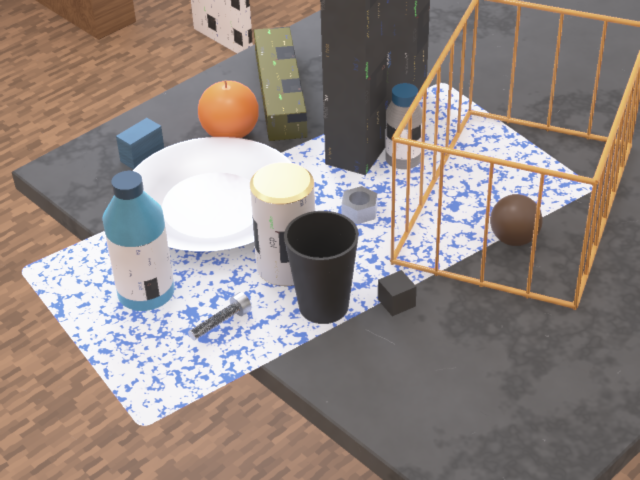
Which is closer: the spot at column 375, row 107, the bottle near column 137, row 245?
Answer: It looks like the bottle near column 137, row 245 is nearer.
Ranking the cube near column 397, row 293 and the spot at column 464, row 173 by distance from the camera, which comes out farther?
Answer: The farther one is the spot at column 464, row 173.
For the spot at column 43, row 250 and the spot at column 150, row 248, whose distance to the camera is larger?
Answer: It's the spot at column 43, row 250.
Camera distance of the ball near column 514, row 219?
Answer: Estimated at 1.26 metres.
